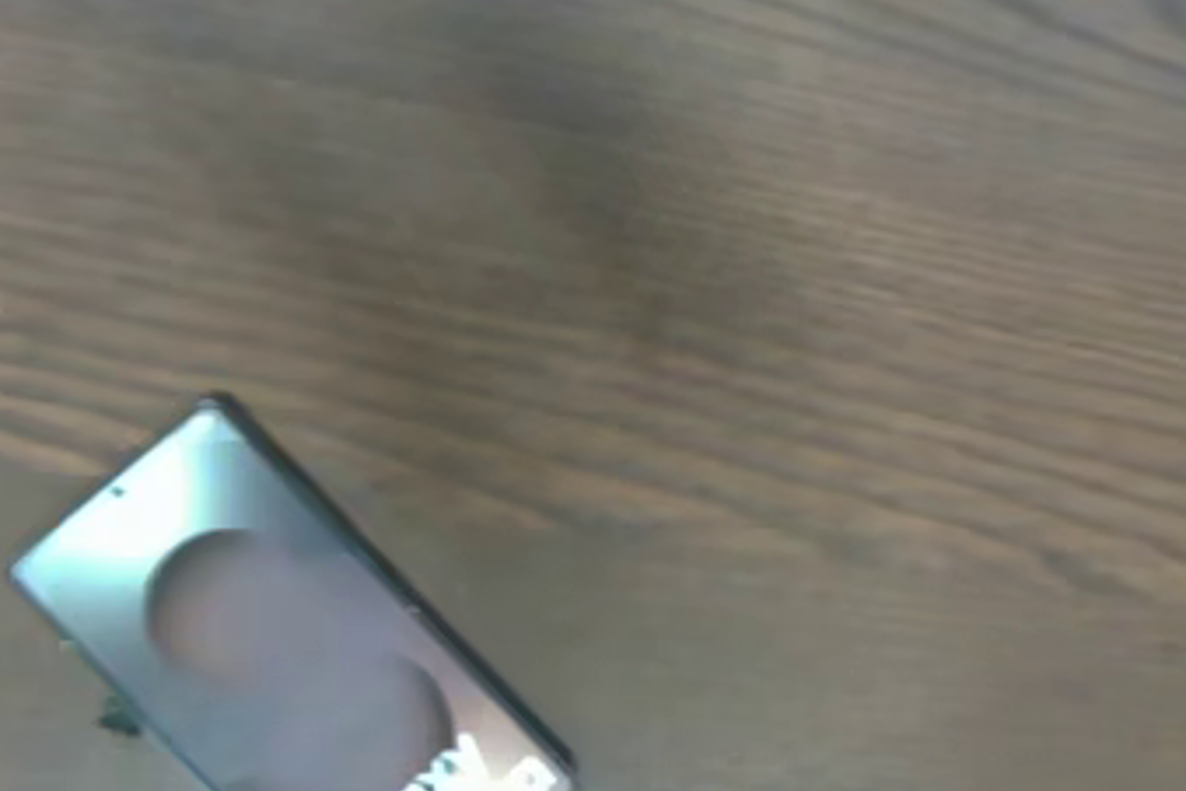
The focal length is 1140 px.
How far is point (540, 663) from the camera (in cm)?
35.9
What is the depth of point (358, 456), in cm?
36.2
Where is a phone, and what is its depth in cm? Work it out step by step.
Pixel: (383, 768)
Opposite edges: (199, 780), (408, 583)
Size in the image = √((408 − 199)² + (780 − 583)²) = 287 px
Real size ≈ 8.2 cm
Distance = focal length × real size ÷ size in the image = 1140 × 8.2 ÷ 287 = 32.6 cm
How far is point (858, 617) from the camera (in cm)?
38.1
